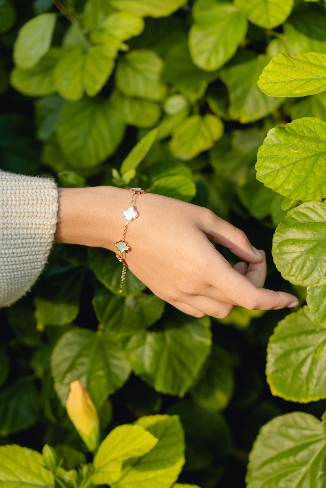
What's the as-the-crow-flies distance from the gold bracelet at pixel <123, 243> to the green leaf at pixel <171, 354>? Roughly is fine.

13 cm

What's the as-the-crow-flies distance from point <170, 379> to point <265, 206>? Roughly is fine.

17 cm

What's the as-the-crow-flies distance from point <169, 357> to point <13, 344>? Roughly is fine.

20 cm

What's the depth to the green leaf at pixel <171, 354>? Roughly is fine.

49 cm

